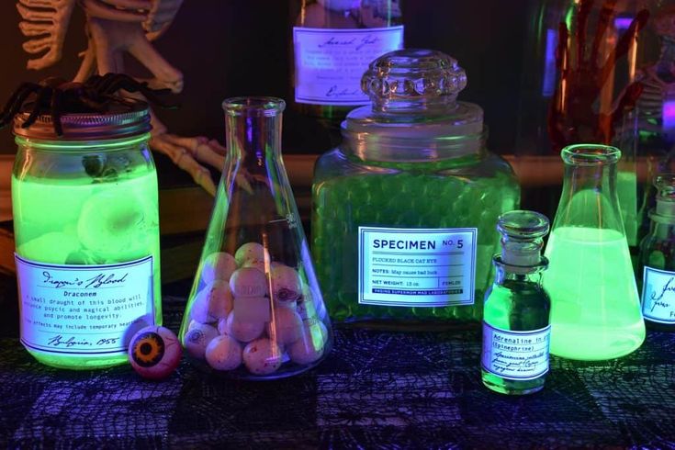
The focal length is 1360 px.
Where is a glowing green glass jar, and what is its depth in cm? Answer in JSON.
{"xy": [410, 201], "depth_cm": 95.4}
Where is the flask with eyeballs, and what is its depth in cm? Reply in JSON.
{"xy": [254, 263], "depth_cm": 91.3}
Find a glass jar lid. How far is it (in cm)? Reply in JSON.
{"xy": [416, 96], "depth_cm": 96.3}
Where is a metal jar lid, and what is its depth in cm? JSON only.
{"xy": [89, 125], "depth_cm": 88.3}
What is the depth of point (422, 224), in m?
0.953
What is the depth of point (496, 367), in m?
0.888
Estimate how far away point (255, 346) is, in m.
0.899
